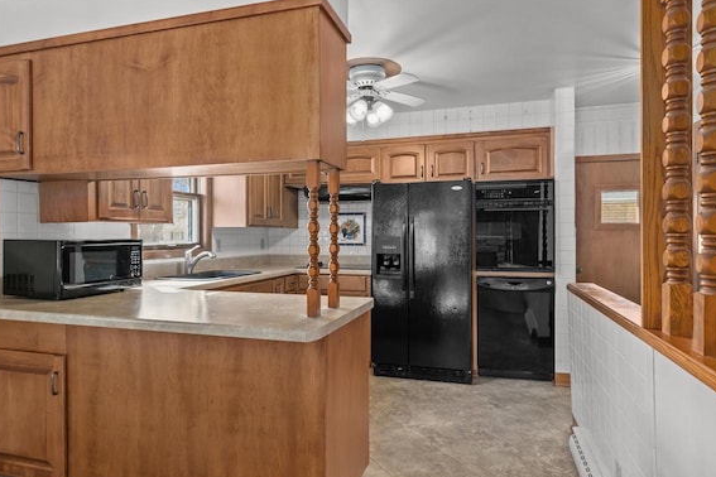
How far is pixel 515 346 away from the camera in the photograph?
4.08 metres

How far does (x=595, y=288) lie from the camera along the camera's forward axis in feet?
8.80

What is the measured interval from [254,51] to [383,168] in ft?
8.95

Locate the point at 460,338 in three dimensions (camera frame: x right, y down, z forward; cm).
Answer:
(87, 86, 406)

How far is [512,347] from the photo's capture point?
408cm

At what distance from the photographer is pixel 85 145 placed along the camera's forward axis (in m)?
2.18

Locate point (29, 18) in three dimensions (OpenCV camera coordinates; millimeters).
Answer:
(-1645, -1104, 2315)

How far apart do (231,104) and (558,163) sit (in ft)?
10.1

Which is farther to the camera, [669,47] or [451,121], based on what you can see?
[451,121]

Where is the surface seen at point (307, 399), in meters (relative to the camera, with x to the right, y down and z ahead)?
(-0.19, 0.60, 1.78)

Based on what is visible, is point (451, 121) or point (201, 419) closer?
point (201, 419)

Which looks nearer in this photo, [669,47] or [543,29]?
[669,47]

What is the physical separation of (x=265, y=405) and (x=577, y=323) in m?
1.89

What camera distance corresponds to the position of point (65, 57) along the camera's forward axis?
221 centimetres

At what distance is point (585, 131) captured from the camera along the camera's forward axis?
448 cm

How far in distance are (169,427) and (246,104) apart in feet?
4.52

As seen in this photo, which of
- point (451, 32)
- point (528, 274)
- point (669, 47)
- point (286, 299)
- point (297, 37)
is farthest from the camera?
point (528, 274)

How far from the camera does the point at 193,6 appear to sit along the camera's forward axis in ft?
6.64

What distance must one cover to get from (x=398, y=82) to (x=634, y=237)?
273 cm

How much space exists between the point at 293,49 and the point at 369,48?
1.26 m

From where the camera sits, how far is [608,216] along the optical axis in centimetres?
447

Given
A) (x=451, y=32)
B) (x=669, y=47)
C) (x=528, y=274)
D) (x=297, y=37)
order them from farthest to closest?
(x=528, y=274) → (x=451, y=32) → (x=297, y=37) → (x=669, y=47)

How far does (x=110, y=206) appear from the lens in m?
2.72
